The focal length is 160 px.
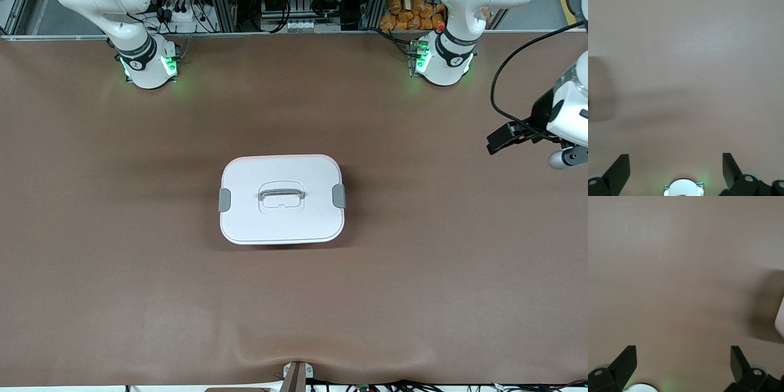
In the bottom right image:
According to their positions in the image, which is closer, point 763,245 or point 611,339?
point 763,245

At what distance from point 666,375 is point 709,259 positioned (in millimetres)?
498

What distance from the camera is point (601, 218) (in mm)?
551

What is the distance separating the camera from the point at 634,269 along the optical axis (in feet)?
1.902

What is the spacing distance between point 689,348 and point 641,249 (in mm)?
410

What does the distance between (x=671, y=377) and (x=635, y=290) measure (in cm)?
38.9

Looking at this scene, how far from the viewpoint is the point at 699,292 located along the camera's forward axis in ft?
1.897

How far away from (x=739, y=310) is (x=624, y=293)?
1.404 ft

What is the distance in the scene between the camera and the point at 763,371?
0.339 feet

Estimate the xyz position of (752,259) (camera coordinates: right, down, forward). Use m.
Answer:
(0.225, -0.119, 0.536)

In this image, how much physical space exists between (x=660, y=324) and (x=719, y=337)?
230mm

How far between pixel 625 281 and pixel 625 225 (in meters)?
0.190

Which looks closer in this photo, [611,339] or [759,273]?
[759,273]

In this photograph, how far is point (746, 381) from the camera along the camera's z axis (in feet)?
0.305

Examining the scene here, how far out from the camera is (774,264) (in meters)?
0.530

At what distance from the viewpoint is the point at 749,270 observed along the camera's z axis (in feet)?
1.784

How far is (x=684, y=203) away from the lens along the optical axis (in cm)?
52.1

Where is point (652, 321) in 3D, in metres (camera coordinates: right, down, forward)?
(-0.128, 0.103, 0.617)

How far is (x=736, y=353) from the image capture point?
131 millimetres

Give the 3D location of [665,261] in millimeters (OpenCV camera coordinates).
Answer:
(-71, -115, 564)
